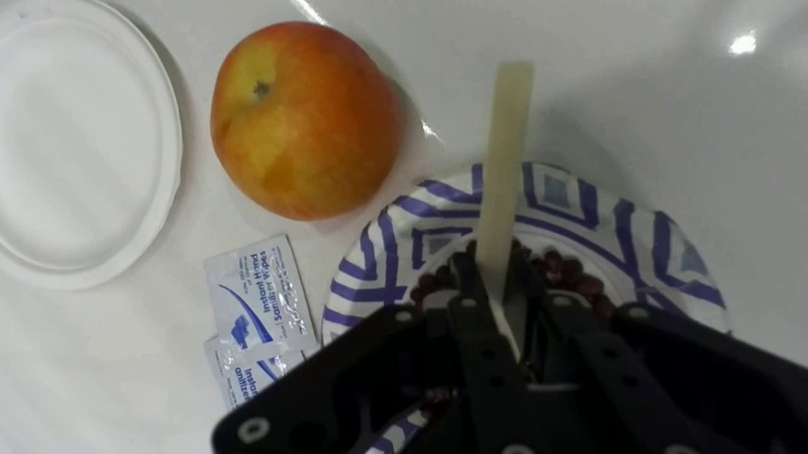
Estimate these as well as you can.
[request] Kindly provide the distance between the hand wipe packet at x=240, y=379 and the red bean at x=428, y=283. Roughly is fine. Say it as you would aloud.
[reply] five inches
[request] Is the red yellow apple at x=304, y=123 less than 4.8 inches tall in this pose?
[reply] yes
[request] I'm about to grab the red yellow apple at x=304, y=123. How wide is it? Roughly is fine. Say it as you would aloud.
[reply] three inches
